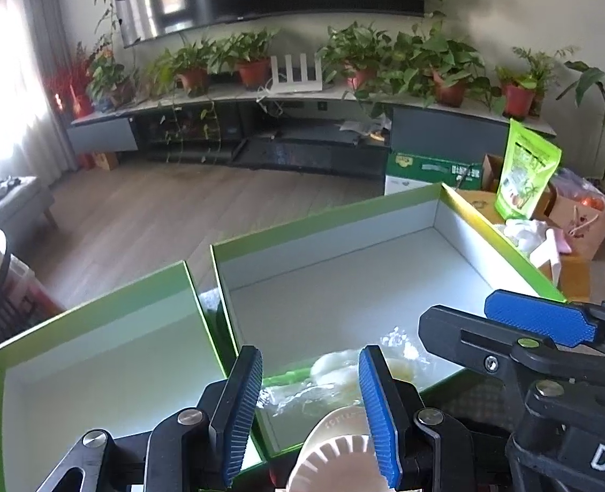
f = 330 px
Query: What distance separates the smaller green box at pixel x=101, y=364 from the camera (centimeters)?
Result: 28.5
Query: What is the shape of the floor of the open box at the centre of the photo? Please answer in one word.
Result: Rectangular
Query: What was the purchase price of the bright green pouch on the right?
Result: The purchase price of the pouch cannot be determined from the photo.
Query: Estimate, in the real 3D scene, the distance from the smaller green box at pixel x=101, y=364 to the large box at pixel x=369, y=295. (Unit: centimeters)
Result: 29.5
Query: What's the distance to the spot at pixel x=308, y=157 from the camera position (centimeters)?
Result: 137.6
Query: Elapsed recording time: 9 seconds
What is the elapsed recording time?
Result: The elapsed recording time is 9 seconds.
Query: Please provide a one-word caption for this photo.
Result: Unboxing
